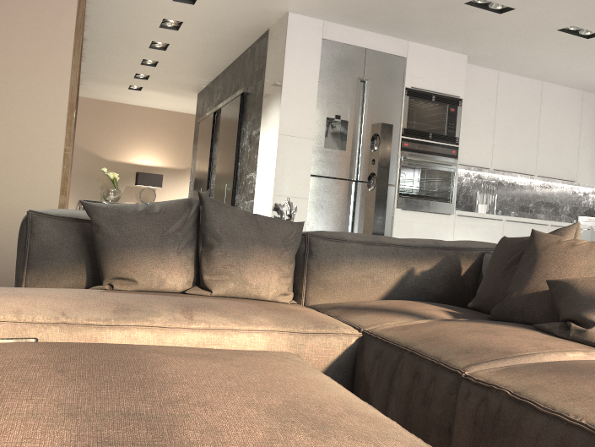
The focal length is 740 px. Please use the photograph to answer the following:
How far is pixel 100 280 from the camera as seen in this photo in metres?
2.81

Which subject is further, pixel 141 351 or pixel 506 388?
pixel 506 388

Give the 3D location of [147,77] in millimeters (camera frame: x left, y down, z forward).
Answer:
(1987, -1945, 10012)

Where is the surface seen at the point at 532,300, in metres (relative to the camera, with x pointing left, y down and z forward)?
(-0.77, 0.25, 2.39)

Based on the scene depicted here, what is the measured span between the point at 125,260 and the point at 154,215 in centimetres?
20

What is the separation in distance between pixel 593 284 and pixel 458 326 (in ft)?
1.36

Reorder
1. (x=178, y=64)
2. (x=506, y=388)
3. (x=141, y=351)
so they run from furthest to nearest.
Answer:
(x=178, y=64), (x=506, y=388), (x=141, y=351)

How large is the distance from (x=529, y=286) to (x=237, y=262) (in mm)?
1032

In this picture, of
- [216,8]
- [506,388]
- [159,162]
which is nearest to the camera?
[506,388]

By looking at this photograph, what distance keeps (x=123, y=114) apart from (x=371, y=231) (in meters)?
9.29

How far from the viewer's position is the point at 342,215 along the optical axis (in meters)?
6.48

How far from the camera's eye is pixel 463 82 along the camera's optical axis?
7.02 meters

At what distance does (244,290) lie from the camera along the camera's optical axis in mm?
2713

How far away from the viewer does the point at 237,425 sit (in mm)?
1009

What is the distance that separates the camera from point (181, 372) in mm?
1242

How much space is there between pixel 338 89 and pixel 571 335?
4706mm

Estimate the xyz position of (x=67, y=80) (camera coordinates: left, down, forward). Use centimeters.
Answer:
(153, -95, 506)

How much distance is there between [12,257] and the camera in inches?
196

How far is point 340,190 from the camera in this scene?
647 cm

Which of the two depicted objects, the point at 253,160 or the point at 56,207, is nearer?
the point at 56,207

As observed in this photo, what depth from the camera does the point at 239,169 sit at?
754 cm

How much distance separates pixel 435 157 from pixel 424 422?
5272 mm
